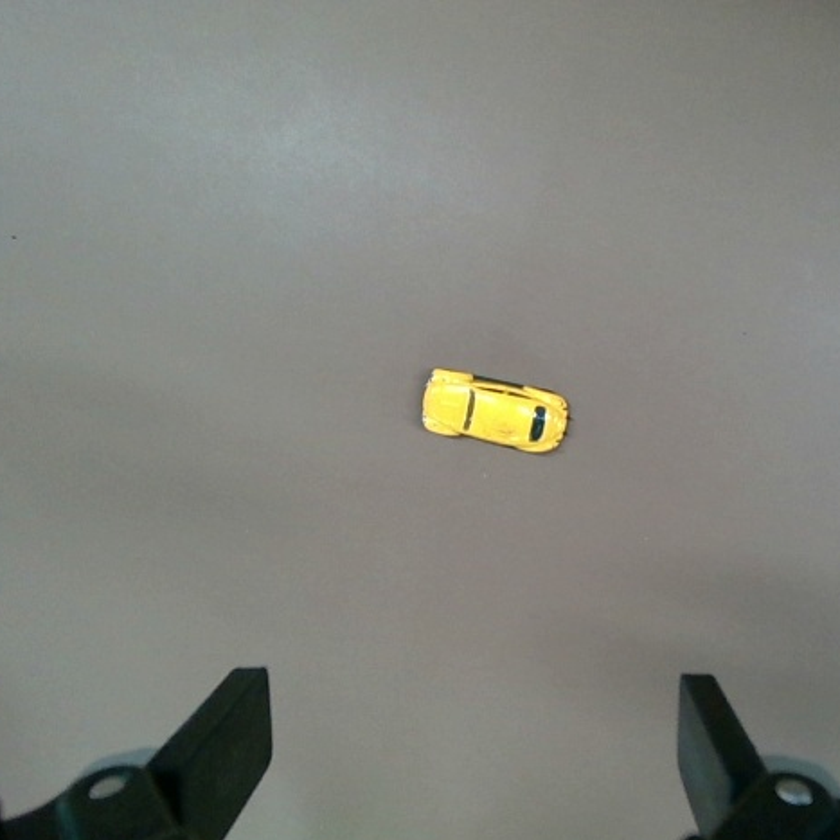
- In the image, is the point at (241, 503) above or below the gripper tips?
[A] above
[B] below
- [A]
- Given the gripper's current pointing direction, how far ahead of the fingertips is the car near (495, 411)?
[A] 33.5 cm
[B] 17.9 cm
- [A]
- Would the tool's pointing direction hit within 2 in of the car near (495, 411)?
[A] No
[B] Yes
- [B]
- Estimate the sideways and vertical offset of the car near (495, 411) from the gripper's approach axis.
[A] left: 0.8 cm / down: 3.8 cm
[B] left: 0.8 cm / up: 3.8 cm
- [B]
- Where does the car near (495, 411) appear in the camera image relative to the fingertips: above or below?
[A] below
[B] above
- [B]
